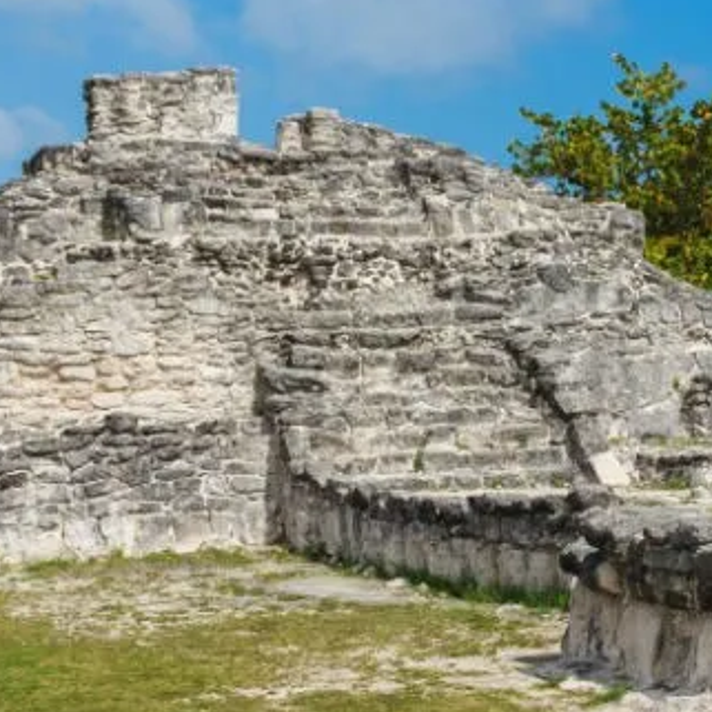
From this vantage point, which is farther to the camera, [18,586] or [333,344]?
[333,344]

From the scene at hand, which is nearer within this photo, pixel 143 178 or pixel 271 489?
pixel 271 489

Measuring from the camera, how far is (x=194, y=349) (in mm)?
16631

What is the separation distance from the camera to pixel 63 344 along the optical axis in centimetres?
1609

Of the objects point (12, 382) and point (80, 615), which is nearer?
point (80, 615)

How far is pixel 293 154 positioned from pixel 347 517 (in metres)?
5.71

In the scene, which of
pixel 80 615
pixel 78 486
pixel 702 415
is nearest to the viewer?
pixel 80 615

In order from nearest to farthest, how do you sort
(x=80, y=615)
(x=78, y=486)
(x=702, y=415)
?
(x=80, y=615) → (x=78, y=486) → (x=702, y=415)

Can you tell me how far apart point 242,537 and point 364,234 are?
4.13m

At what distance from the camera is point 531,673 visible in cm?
827

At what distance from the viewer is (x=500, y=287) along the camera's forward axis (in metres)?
17.0

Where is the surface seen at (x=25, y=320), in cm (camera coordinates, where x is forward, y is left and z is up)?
(1591, 273, 29)

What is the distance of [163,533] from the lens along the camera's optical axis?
14490mm

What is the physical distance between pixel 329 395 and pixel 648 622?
7800 mm

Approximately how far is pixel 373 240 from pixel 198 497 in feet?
13.1

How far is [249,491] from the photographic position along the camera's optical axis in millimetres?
14953

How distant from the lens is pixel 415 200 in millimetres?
18425

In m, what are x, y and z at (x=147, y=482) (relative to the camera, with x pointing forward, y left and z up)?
(14.51, 1.56, -0.94)

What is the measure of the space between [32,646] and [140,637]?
0.57 m

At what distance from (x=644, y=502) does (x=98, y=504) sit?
18.6ft

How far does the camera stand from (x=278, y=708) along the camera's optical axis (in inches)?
302

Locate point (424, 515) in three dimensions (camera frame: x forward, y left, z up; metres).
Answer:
(11.99, -0.42, -0.98)

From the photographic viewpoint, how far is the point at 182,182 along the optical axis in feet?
57.7
